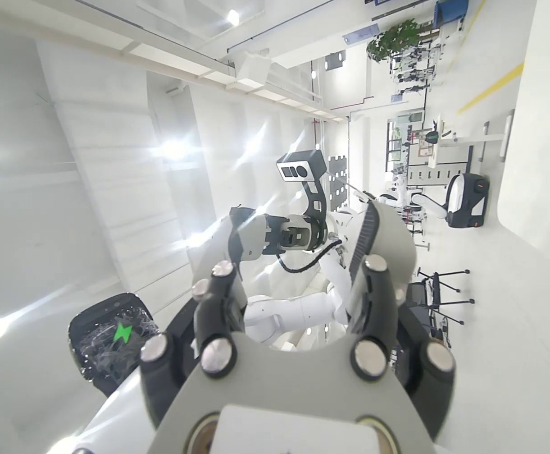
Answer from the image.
Ranking the surface at x=125, y=33 and the surface at x=520, y=383 by depth, the farther comes out as the surface at x=125, y=33.
The direct distance between the surface at x=125, y=33 and the surface at x=269, y=130 works out to 3.5 m.
The depth of the surface at x=269, y=130 is 5.3 m.
